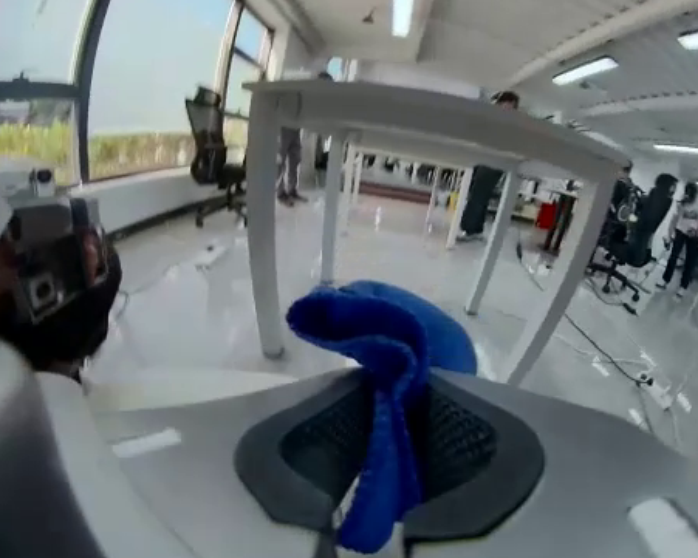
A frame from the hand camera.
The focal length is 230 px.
**what is distance of the point at [206, 258] to the camera**
1.31 metres.

**In this picture, how far from the camera is the point at [222, 70]?**
2.04 metres.

**What's the 3D distance the point at [206, 258] to the point at [194, 248]?**
0.25 metres.

**Estimate the camera's range to the point at [526, 261].**
1.72 metres.

**the depth at the point at [429, 275]?**
1.34 metres.

**Which of the point at [256, 57] and the point at [593, 288] is at the greater distance from the camera?**
The point at [256, 57].

